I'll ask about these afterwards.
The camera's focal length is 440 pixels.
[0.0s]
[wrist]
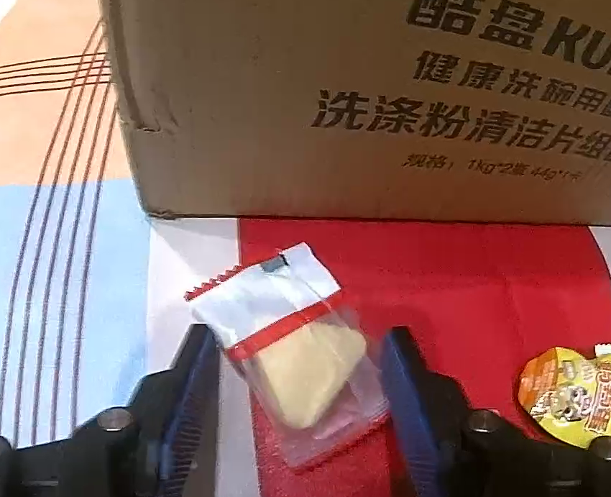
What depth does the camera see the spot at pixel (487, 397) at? 5.1 in.
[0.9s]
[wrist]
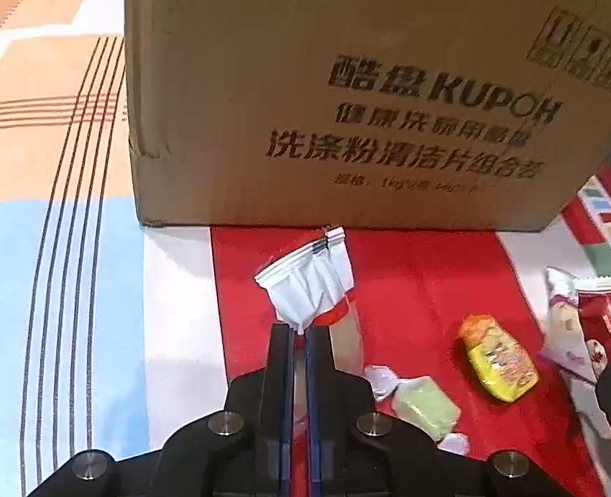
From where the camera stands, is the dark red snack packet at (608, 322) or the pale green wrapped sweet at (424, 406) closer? The dark red snack packet.
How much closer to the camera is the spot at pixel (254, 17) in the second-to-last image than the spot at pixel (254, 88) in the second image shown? 2.2 in.
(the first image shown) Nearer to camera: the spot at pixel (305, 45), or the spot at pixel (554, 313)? The spot at pixel (305, 45).
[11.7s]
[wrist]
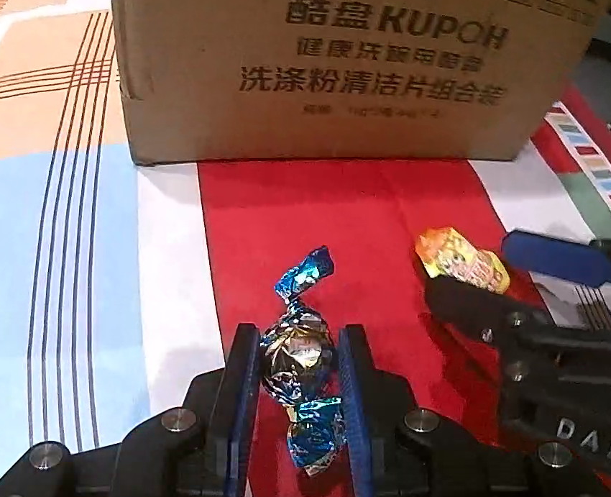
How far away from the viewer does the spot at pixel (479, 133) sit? 9.1 in.
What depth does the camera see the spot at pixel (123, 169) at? 8.2 in.
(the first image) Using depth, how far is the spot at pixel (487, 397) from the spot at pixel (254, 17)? 5.1 in.
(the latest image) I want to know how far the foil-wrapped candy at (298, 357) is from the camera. 4.4 in.
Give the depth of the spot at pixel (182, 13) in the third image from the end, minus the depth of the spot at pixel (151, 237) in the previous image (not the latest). -4.3 in.
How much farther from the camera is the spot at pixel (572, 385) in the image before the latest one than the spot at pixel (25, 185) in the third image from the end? 1.5 in.
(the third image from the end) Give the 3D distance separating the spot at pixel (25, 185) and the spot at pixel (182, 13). 4.4 in.
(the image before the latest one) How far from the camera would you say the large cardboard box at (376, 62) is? 5.3 in.
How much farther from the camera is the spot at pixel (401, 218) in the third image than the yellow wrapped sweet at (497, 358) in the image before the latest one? 2.0 in.
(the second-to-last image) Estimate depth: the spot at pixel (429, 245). 8.7 in.
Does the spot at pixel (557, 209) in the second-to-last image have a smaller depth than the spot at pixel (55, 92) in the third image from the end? No.
